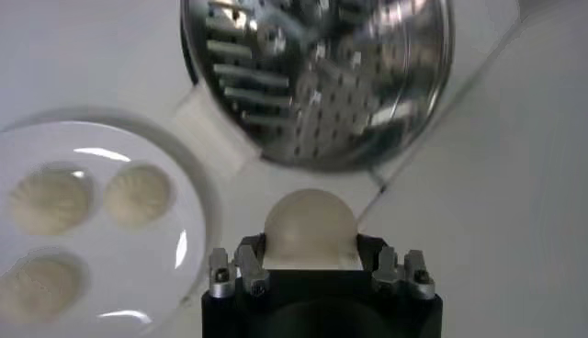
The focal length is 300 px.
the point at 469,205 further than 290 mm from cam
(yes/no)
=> Yes
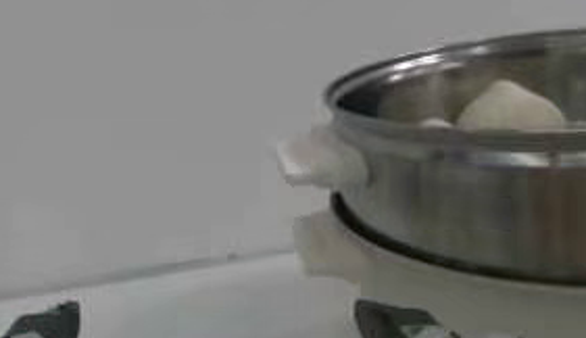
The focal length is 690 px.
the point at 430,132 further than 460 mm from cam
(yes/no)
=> No
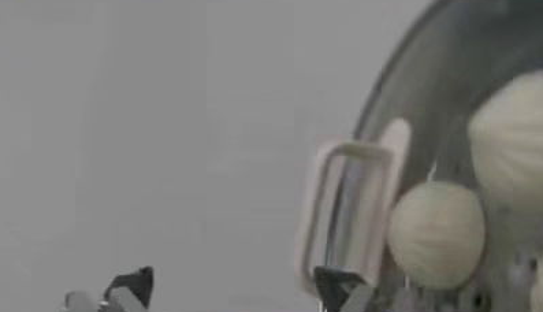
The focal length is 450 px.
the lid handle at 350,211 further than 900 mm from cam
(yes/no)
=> No
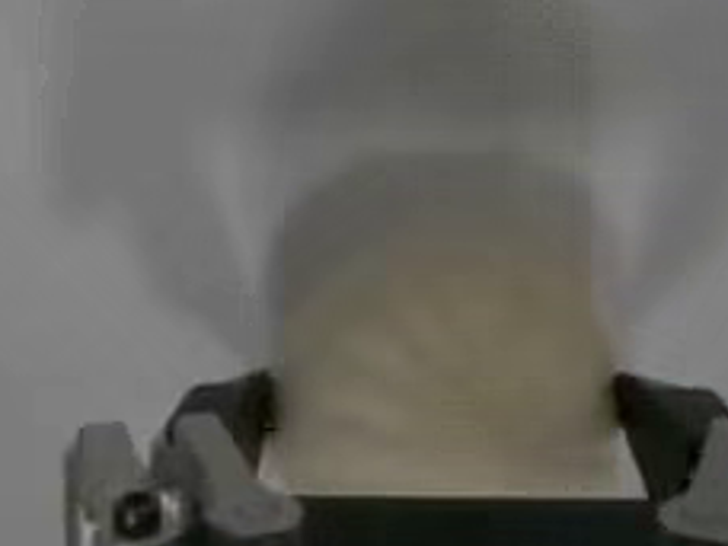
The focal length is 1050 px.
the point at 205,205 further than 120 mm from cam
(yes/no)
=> Yes
